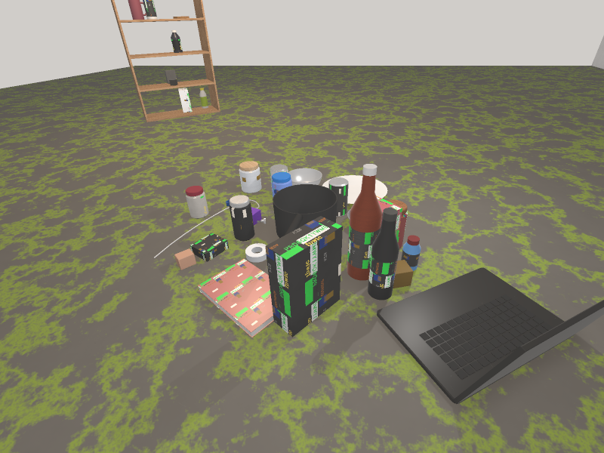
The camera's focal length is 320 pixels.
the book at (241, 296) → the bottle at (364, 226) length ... 338 millimetres
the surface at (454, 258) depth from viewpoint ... 903 millimetres
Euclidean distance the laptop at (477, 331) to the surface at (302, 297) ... 377 millimetres
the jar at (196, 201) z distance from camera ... 1092 millimetres
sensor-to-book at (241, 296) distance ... 779 millimetres
